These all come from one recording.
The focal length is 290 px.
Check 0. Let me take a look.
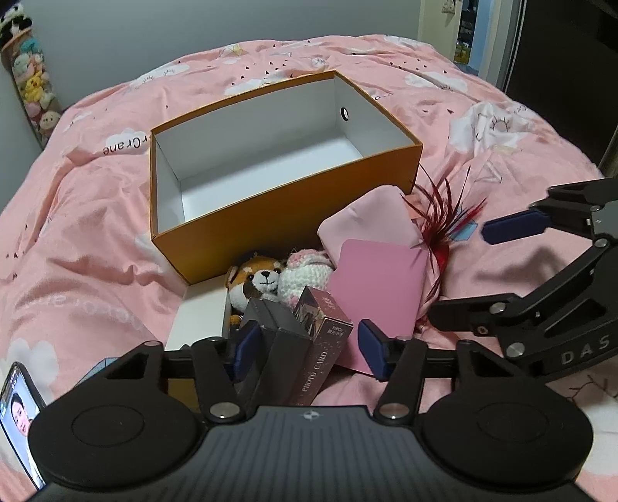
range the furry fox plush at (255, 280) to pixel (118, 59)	215.0 centimetres
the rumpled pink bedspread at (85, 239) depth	25.6 centimetres
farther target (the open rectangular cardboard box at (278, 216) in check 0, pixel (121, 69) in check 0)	pixel (121, 69) in check 0
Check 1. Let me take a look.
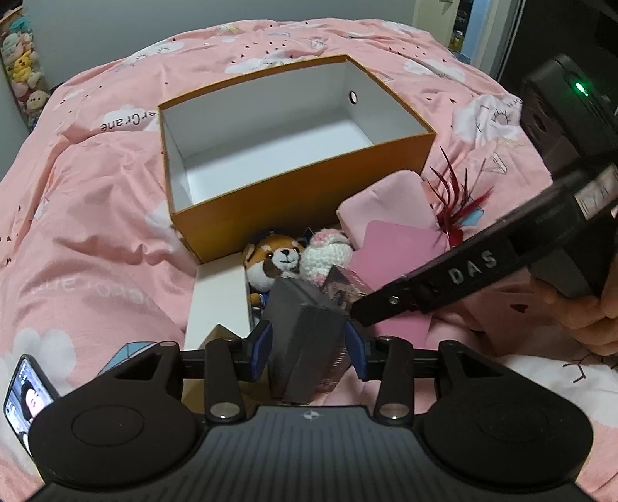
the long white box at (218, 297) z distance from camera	26.1 centimetres
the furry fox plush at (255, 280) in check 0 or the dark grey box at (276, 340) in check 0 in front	the dark grey box
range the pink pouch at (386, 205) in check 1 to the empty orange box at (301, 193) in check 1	8.6 centimetres
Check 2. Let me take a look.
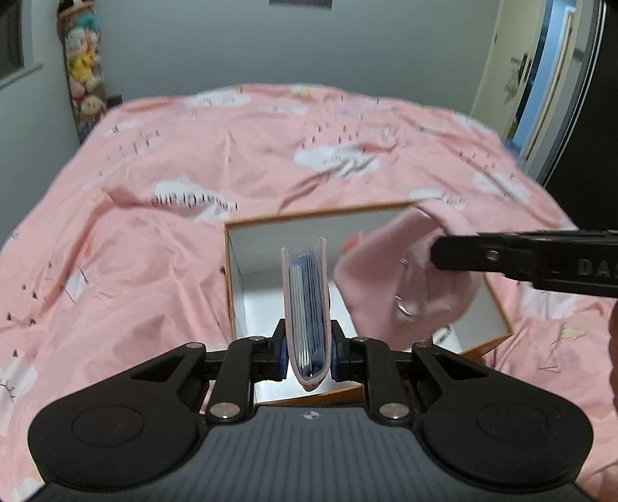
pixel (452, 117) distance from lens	101.0 centimetres
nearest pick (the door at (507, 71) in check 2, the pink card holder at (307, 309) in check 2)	the pink card holder
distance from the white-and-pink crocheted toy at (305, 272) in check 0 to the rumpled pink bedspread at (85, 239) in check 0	25.5 centimetres
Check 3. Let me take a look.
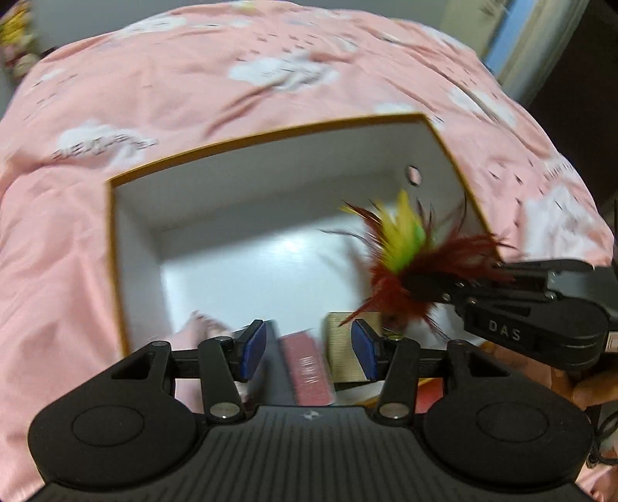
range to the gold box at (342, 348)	22.1 centimetres
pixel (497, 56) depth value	206.7 centimetres
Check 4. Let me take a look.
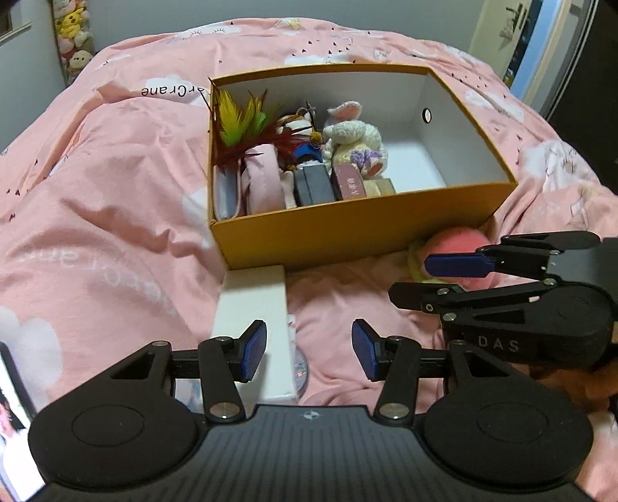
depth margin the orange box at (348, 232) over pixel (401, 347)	15.7 centimetres
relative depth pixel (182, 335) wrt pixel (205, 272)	-6.0 centimetres
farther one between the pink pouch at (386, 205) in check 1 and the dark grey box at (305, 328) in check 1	the pink pouch
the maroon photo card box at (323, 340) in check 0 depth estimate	18.1 centimetres
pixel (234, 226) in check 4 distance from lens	20.9 centimetres
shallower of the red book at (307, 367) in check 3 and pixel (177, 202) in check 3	the red book at (307, 367) in check 3
